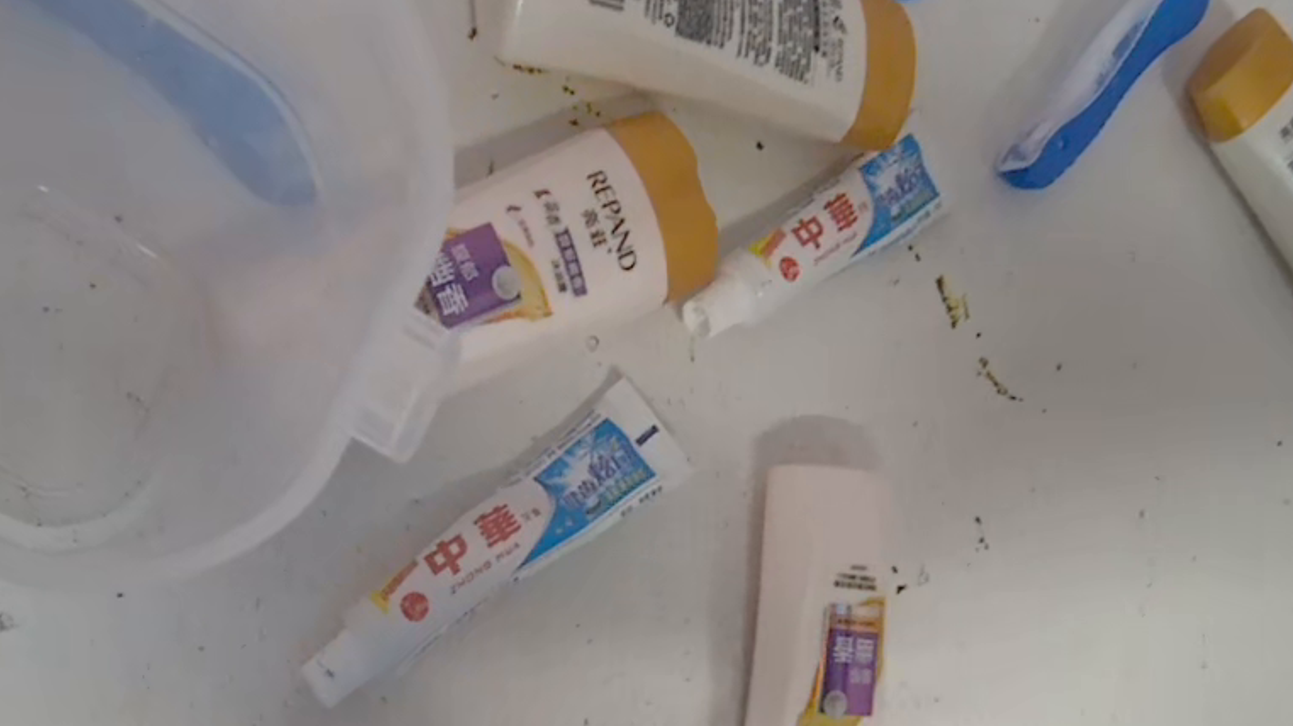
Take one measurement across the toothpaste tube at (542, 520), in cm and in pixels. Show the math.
Real span ≈ 10.6 cm
Opposite edges: (329, 704), (658, 421)
Apparent span = √((658 − 329)² + (704 − 421)²) = 434 px
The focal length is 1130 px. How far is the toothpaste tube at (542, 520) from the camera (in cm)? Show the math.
Distance from the camera = focal length × real span ÷ apparent span = 1130 × 10.6 ÷ 434 = 27.6 cm
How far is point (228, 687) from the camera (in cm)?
25.8
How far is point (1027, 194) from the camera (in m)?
0.360
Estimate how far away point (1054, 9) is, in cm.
36.1
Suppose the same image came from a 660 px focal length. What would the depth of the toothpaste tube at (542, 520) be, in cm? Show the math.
Distance from the camera = focal length × real span ÷ apparent span = 660 × 10.6 ÷ 434 = 16.1 cm
